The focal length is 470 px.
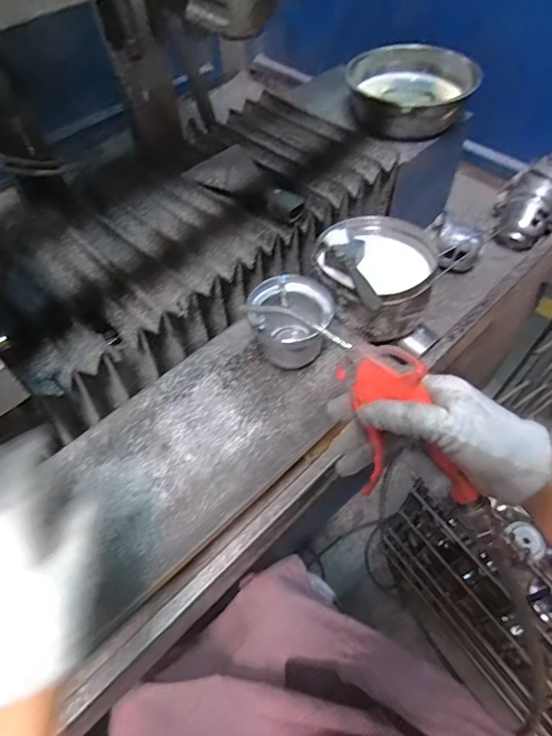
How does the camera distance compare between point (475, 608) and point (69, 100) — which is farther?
point (69, 100)

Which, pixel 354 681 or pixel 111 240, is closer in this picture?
pixel 354 681

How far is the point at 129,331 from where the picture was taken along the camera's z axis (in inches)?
19.41

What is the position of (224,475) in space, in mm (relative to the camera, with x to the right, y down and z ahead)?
(-53, 111, 480)

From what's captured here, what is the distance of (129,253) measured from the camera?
0.56 metres

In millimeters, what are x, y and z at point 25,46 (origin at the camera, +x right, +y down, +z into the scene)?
(-450, -577, 836)

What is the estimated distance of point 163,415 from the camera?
1.698 feet

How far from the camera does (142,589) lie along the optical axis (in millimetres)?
420

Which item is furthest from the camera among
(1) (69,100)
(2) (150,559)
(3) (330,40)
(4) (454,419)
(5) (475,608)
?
(3) (330,40)

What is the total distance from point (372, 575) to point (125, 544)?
2.496ft

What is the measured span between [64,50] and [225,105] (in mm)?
471

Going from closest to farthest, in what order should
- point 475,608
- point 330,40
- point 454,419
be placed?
point 454,419, point 475,608, point 330,40

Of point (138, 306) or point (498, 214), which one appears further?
point (498, 214)

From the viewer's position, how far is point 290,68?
3.575 ft

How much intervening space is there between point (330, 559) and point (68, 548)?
2.794ft

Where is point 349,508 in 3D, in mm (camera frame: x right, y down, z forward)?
(174, 334, 1105)

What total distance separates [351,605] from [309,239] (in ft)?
2.65

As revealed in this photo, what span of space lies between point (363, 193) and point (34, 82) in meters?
0.69

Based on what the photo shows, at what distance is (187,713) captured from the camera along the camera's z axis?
1.655 feet

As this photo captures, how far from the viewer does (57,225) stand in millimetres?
575

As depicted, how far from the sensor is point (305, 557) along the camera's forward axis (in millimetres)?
1054

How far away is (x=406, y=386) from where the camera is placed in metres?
0.31

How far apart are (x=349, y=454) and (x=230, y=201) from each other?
0.40 metres
